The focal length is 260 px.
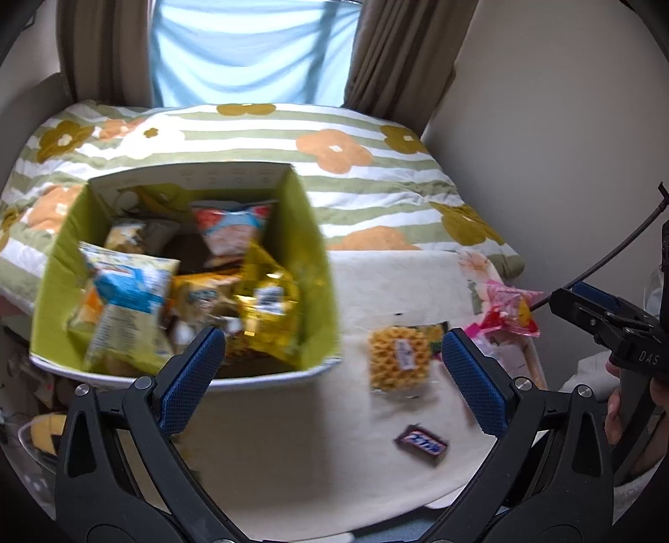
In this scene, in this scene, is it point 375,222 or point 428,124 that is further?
point 428,124

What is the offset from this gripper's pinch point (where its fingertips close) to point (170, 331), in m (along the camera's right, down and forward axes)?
(-0.148, 0.031, 0.066)

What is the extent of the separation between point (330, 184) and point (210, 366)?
0.69 meters

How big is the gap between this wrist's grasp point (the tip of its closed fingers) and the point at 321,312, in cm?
9.3

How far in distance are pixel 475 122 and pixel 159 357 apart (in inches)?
47.87

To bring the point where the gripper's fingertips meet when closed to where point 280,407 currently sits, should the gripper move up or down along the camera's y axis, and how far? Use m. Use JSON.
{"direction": "down", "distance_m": 0.124}

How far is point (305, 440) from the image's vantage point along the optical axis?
22.4cm

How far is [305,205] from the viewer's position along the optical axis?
0.842ft

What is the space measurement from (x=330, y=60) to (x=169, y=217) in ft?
3.86

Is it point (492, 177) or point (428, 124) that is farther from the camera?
point (428, 124)

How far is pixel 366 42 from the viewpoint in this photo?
84.0cm

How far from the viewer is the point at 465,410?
0.27 meters

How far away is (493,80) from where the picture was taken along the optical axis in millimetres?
699

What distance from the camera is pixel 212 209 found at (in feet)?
0.88

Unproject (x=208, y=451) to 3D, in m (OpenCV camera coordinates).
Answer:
(-0.129, 0.200, 0.188)

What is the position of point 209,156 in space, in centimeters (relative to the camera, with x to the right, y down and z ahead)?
(-37.9, -31.3, 68.5)

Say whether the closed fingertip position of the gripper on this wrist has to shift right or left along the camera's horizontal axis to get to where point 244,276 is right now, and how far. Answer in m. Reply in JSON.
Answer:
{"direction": "left", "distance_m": 0.081}

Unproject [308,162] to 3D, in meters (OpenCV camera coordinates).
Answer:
(-0.076, -0.298, 0.763)

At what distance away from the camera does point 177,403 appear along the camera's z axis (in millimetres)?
62

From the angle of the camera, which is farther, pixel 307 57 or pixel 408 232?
pixel 307 57

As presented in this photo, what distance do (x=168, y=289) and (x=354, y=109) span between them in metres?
1.23

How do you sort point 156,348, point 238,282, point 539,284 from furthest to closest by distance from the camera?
point 539,284
point 238,282
point 156,348

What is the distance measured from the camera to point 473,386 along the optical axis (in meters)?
0.08

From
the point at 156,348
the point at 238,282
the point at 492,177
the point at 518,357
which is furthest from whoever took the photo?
the point at 492,177

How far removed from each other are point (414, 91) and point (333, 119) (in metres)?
0.49

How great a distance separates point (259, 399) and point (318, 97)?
1.34 metres

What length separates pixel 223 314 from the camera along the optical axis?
20.8 centimetres
